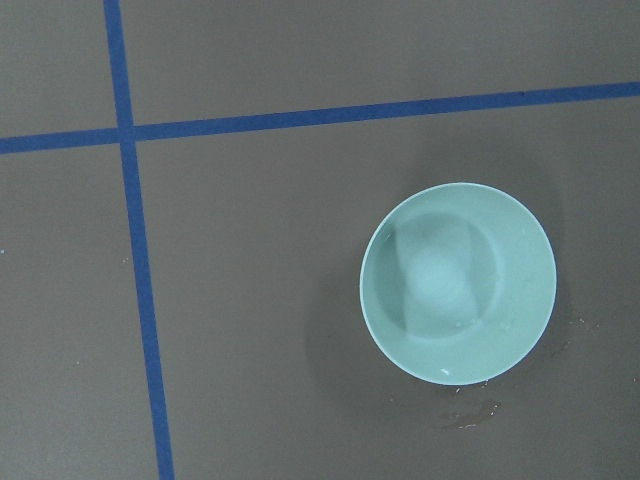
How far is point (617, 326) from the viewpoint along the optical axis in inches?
13.31

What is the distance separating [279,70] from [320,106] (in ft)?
0.119

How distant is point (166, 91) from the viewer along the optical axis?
30.7 cm

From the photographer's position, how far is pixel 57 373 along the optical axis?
31.1 centimetres

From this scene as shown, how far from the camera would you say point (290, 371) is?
12.69 inches

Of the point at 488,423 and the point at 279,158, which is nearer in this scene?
the point at 279,158

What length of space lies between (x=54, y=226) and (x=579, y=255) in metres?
0.364

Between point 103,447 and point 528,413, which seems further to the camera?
point 528,413

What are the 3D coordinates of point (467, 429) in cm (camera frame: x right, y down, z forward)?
(10.6, 13.5, 33.4)

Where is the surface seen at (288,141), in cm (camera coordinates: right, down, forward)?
(-2.1, -6.8, 31.4)

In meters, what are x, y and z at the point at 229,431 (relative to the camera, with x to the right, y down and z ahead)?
(-0.063, 0.131, 0.321)

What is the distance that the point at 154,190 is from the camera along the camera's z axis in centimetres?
31.0

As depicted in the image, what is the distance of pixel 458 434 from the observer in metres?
0.334

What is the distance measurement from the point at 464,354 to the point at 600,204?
148 millimetres

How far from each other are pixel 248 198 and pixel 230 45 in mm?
102

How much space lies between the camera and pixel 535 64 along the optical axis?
32.4 cm

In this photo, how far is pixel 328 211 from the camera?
319 millimetres

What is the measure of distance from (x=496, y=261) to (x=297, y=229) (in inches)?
5.54

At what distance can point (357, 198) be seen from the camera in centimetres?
32.0

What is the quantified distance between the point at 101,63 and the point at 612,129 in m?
0.355

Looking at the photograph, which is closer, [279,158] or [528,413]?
[279,158]
